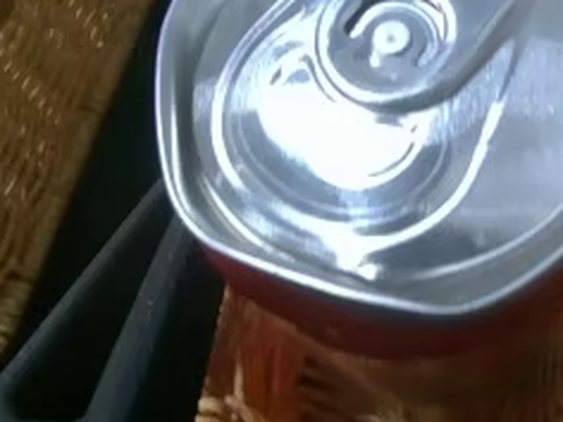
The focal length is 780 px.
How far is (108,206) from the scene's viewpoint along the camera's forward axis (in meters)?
0.26

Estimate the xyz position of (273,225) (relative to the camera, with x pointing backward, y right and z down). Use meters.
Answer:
(-0.077, 0.000, 0.001)

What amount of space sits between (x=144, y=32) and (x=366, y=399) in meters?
0.15

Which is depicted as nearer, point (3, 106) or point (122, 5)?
point (3, 106)

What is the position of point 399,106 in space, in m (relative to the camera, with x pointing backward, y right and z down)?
(-0.076, 0.012, -0.010)

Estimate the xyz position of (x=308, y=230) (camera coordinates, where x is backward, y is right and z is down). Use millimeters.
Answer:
(-75, 3, 2)

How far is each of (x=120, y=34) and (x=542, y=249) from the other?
0.732ft

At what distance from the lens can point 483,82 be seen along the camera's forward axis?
7.6 cm

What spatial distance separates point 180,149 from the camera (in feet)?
0.27

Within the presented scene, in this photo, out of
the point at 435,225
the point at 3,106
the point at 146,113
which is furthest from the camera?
the point at 146,113

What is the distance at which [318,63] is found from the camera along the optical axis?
0.08m

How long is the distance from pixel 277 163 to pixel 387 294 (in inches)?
0.69

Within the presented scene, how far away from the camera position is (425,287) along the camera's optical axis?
0.232 ft

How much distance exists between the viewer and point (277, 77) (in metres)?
0.08

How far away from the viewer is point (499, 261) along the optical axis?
0.229ft

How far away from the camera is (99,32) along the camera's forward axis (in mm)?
260

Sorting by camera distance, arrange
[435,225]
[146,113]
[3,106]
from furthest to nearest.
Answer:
[146,113], [3,106], [435,225]

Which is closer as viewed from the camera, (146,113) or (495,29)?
(495,29)

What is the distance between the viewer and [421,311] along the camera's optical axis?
0.231 ft

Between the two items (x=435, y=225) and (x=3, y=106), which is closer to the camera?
(x=435, y=225)
